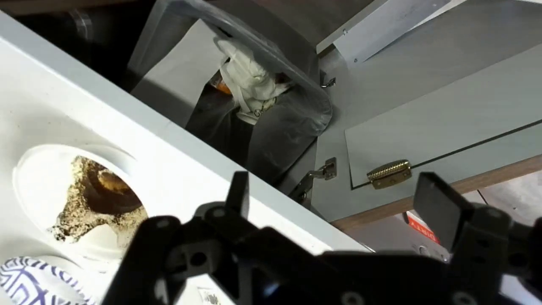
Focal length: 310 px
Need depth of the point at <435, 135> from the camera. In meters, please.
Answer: 0.416 m
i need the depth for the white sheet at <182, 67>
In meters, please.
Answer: 0.728 m
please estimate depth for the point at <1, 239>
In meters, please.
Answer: 0.459 m
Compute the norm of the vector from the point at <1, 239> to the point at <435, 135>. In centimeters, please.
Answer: 63.8 cm
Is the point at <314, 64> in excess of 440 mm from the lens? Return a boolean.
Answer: true
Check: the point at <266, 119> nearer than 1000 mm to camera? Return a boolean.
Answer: true
